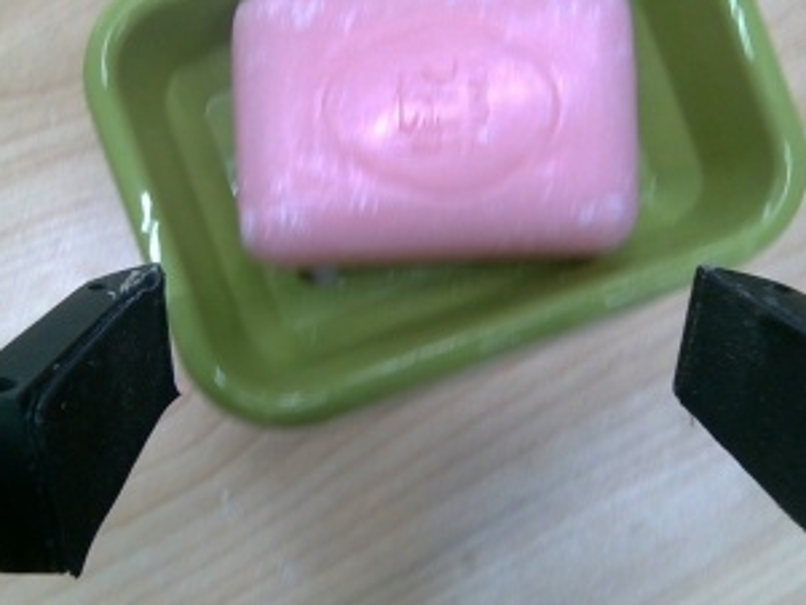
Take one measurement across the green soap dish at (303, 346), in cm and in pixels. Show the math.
Actual size ≈ 12.2 cm
Edges: (141, 233), (755, 9)
Apparent size = √((755 − 141)² + (233 − 9)²) = 654 px
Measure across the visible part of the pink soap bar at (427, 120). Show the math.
Actual size ≈ 7.3 cm
Edges: (238, 126), (636, 115)
Apparent size = √((636 − 238)² + (126 − 115)²) = 398 px
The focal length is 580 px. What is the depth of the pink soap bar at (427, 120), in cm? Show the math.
Depth = focal length × actual size / apparent size = 580 × 7.3 / 398 = 10.6 cm
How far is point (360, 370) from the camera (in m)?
0.112
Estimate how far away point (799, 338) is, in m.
0.069
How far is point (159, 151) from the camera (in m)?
0.117
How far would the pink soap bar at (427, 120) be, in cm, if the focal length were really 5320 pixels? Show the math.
Depth = focal length × actual size / apparent size = 5320 × 7.3 / 398 = 97.6 cm
